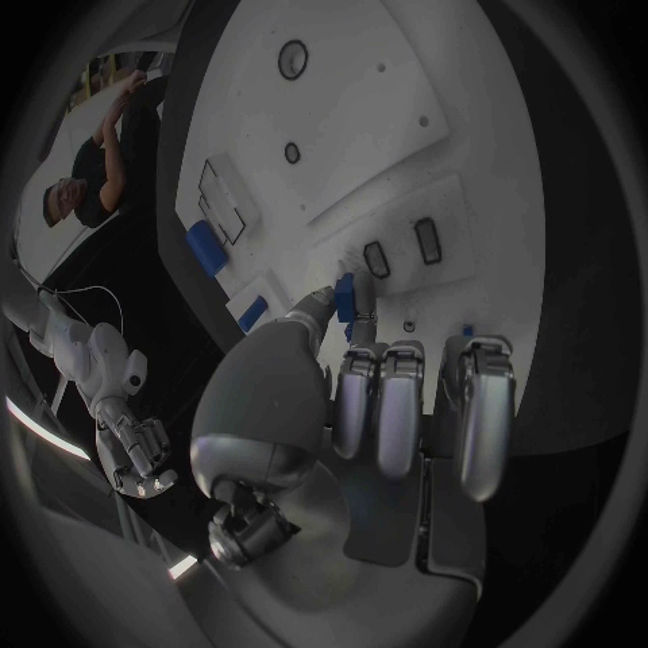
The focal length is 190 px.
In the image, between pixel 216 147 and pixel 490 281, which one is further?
pixel 216 147

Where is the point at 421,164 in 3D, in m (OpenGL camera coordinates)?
(0.052, 0.072, -0.078)

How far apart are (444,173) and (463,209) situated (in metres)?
0.020

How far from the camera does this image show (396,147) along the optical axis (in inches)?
2.92

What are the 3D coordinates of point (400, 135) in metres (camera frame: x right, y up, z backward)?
(0.037, 0.078, -0.070)

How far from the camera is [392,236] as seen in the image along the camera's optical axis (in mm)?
105

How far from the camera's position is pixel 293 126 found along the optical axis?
0.293 feet

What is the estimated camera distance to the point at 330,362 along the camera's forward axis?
0.809ft

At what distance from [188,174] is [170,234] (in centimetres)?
22.6

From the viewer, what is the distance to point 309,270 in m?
0.167

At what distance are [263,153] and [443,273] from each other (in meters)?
0.150

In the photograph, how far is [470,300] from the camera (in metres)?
0.106

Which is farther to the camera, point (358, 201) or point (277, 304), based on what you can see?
point (277, 304)

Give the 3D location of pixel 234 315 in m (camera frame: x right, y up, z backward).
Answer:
(-0.158, 0.014, -0.286)

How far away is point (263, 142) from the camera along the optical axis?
0.107 metres

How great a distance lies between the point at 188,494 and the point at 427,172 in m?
1.526

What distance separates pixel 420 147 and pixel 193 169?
245mm

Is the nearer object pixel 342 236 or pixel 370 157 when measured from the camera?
pixel 370 157

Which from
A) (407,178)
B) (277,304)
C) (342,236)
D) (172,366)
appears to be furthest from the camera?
(172,366)

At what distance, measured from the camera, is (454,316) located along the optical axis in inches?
4.73

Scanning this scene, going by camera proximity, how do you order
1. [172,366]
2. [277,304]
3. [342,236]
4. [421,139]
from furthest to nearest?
[172,366], [277,304], [342,236], [421,139]

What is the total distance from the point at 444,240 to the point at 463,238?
0.011 m

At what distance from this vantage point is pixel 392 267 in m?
0.117
